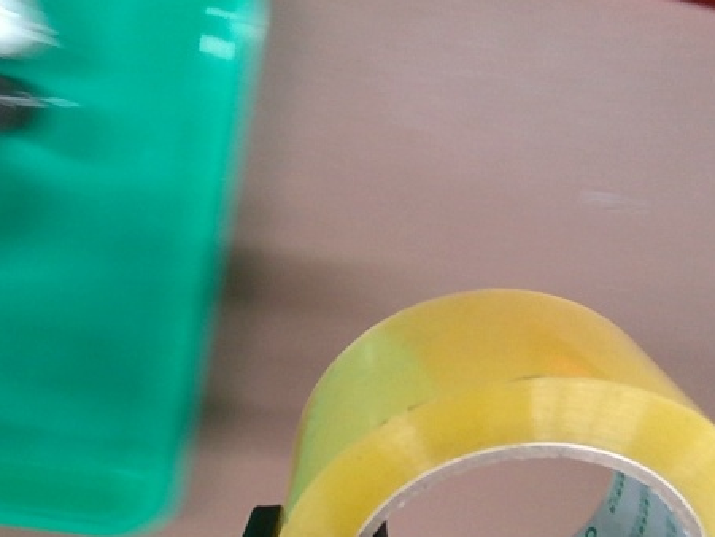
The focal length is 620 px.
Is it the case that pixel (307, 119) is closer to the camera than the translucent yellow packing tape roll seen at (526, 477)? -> Yes.
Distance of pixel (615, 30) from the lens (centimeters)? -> Around 35 cm.
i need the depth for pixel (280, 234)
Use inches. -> Around 14 in.
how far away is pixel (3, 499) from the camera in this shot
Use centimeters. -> Around 34 cm.
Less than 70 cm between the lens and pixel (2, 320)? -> Yes.
